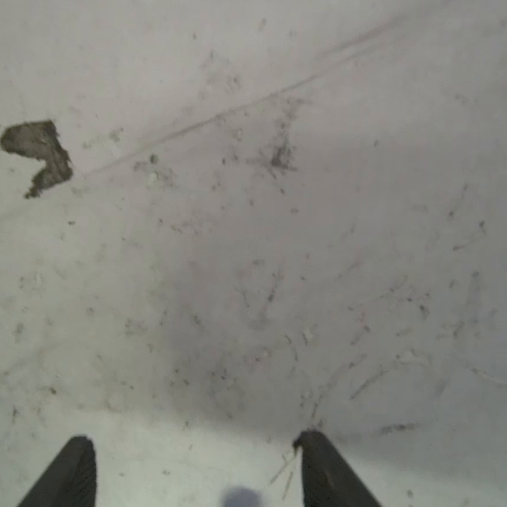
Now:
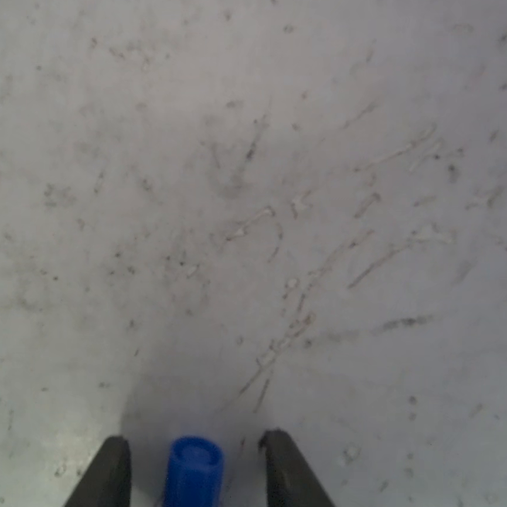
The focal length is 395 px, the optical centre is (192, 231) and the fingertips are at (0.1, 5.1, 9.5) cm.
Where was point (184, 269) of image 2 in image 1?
[225, 382]
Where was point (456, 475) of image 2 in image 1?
out of view
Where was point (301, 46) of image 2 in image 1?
[303, 222]
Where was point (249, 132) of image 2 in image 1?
[269, 281]
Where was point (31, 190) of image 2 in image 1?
[116, 323]
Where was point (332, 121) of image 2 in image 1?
[329, 273]
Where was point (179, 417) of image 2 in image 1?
[223, 501]
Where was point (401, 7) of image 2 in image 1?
[373, 194]
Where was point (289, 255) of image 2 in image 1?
[303, 372]
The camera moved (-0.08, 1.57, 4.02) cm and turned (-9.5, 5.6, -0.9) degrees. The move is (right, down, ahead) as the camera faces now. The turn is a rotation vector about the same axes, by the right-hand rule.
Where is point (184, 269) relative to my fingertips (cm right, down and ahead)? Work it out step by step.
Match in image 1: (225, 382)
Lens distortion: small, but non-square pixels can throw off triangulation
Depth by eye: about 9.6 cm
Right of the camera = (x - centre x) * depth / focal length = (184 - 192) * 9.6 / 395 = -0.2 cm
Down from the camera = (y - centre y) * depth / focal length = (269 - 231) * 9.6 / 395 = 0.9 cm
From the fingertips = (right, down, depth) - fingertips = (-0.2, 0.9, 9.6) - (0.1, 5.1, 9.5) = (-0.3, -4.2, 0.1) cm
Between the fingers? no
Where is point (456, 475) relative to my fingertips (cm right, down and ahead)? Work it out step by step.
Match in image 1: out of view, so can't triangulate
Depth by eye: about 9.5 cm
Right of the camera: about 6.4 cm
Down from the camera: about 5.5 cm
From the fingertips = (right, down, depth) - fingertips = (6.4, 5.5, 9.5) - (0.1, 5.1, 9.5) = (6.3, 0.4, 0.0) cm
Between the fingers? no
